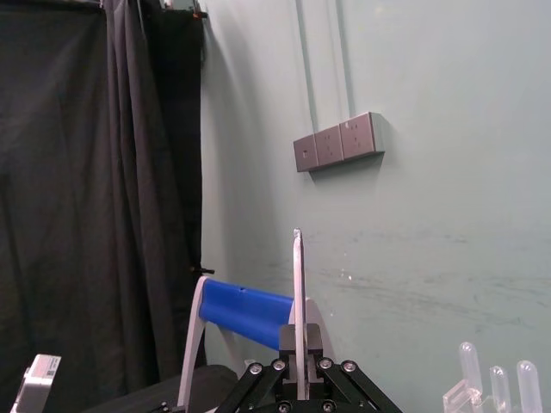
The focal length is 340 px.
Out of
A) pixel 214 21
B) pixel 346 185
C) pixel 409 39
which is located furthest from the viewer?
pixel 214 21

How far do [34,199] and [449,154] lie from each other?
120.7 centimetres

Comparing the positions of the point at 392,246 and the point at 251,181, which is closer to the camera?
the point at 392,246

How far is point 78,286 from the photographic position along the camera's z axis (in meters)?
1.125

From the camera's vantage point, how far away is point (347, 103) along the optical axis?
0.811 m

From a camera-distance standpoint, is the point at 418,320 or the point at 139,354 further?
the point at 139,354

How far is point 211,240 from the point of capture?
1.504 metres

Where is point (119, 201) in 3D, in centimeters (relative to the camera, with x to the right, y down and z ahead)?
(-50.8, -3.3, 107.5)

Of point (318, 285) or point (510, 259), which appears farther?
point (318, 285)

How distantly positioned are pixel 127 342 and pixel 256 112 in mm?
844

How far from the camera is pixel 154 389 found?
2.580ft

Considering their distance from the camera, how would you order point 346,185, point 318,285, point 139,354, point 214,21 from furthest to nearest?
1. point 214,21
2. point 139,354
3. point 318,285
4. point 346,185

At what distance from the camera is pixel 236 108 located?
1227mm

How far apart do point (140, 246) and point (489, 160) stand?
37.05 inches

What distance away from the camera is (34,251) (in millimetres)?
1082

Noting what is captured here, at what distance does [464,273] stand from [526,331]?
128 mm

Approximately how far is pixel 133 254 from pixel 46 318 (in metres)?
0.361

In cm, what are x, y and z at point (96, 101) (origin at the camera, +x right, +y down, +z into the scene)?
(-64.6, -39.5, 119.5)

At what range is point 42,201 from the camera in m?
1.099

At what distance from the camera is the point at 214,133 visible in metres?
1.375

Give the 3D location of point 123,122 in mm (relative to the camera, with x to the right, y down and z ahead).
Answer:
(-478, -276, 1038)

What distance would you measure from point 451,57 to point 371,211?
0.347 meters

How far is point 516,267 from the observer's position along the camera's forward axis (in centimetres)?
56.2
